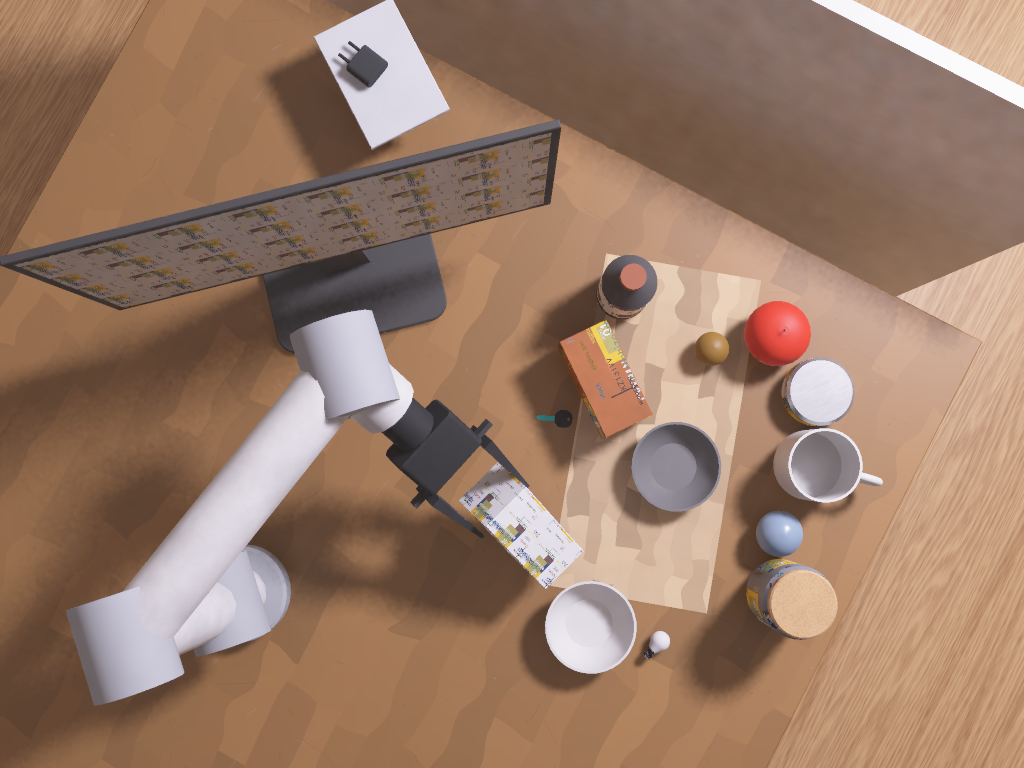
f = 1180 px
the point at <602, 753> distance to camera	1.46 meters
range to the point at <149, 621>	1.15 meters
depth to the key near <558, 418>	1.49 meters
